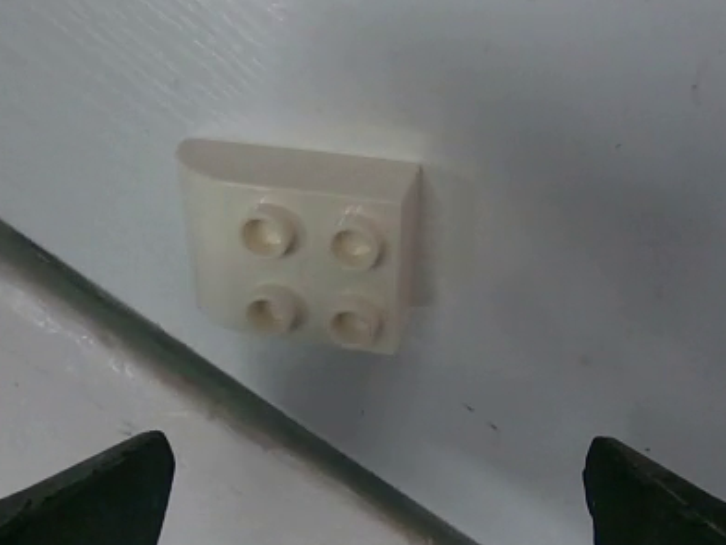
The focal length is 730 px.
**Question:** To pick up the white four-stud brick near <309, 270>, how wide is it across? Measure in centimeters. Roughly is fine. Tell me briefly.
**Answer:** About 5 cm, judging by the image.

